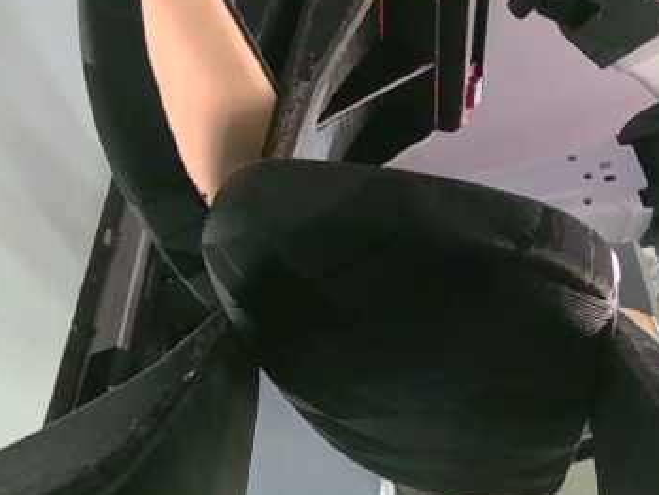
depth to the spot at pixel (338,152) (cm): 22.4
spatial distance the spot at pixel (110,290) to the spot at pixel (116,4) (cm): 43.3
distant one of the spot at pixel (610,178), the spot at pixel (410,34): spot at pixel (610,178)
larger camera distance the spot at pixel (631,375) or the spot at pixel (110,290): spot at pixel (110,290)
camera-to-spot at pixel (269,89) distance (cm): 19.0
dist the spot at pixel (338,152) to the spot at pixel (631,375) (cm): 13.5
